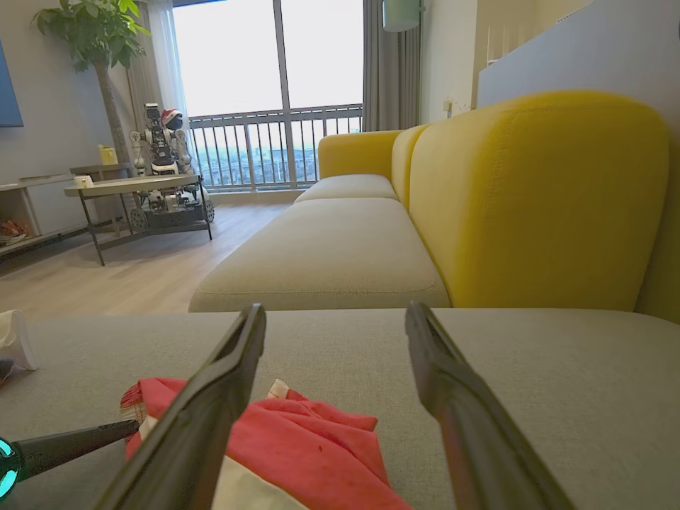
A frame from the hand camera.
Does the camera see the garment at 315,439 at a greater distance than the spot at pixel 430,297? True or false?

false

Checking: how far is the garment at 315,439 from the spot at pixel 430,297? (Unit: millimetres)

531 mm

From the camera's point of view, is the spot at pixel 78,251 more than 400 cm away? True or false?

false

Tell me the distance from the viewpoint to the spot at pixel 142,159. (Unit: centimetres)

287.7 cm

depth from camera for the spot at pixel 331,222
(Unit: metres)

1.194 m

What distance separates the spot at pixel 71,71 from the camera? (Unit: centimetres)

298.3 cm

